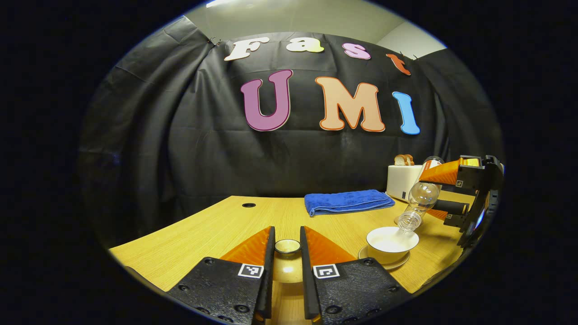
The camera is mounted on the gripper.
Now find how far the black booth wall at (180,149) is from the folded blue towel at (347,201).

73.7 centimetres

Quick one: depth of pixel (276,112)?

62.4 centimetres

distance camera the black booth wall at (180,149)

49.9 centimetres

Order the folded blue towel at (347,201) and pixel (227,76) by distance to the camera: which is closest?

the folded blue towel at (347,201)

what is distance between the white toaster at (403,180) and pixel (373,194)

15.3 centimetres

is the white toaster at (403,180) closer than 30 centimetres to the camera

nope

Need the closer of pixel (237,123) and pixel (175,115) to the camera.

pixel (175,115)

